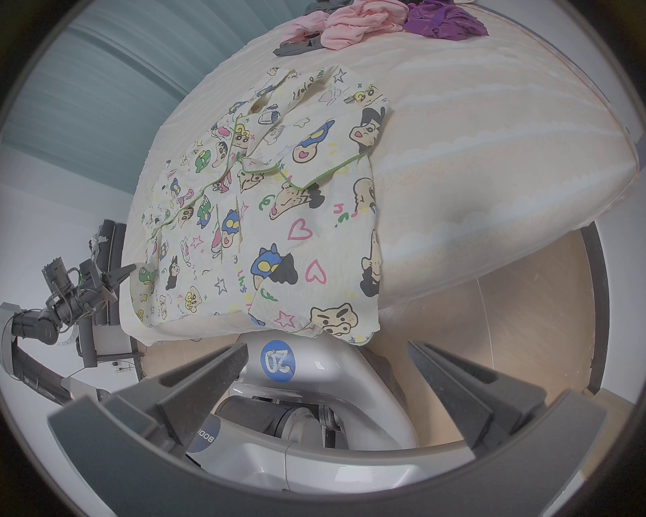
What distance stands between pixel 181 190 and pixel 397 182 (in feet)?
1.319

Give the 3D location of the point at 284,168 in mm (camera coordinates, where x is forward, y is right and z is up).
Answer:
(168, -39, 94)

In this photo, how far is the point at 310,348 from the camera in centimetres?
32.9

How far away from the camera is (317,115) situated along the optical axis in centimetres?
18.9

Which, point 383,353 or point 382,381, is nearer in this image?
point 382,381

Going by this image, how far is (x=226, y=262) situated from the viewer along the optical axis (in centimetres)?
19.9

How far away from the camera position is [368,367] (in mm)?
316

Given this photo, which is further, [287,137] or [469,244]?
[287,137]

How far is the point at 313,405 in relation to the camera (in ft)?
1.030

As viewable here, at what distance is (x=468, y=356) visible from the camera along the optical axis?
388 mm

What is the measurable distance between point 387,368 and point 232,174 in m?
0.577

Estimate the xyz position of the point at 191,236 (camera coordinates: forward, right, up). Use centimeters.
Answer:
(24.7, -21.7, 3.7)

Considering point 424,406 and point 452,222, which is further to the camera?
point 424,406

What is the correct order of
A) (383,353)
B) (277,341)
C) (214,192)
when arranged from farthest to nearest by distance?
(383,353) > (277,341) > (214,192)

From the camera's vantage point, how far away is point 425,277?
13.7 cm

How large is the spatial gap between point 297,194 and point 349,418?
16.03 inches

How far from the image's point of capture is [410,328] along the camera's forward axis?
471 millimetres

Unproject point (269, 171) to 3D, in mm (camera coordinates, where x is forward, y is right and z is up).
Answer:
(189, -62, 104)

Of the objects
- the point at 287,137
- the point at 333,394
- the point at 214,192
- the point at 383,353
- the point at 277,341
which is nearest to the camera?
the point at 287,137

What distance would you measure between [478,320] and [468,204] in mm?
503

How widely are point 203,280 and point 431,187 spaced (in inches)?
11.52

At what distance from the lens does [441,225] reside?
12.4cm

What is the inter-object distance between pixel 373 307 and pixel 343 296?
0.029 m
